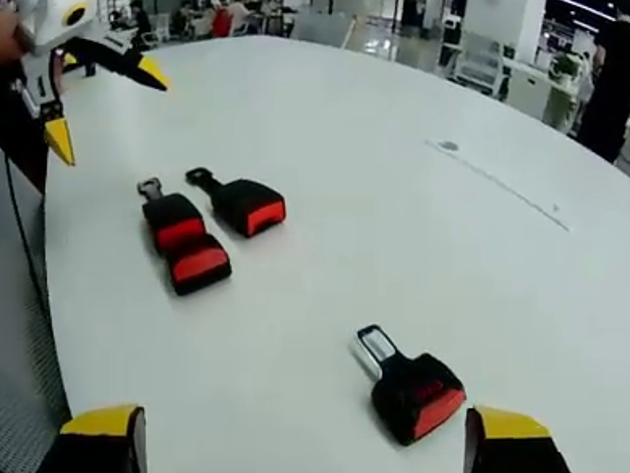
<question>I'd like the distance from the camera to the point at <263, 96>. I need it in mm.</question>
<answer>roughly 715 millimeters</answer>
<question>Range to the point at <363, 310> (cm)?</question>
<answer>roughly 28.1 centimeters</answer>
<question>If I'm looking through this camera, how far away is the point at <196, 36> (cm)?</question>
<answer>roughly 369.8 centimeters</answer>
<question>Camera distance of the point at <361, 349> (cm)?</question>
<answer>roughly 24.3 centimeters</answer>
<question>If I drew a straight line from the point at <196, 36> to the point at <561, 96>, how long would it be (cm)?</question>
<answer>roughly 435.9 centimeters</answer>
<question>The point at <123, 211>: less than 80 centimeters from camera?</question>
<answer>yes</answer>
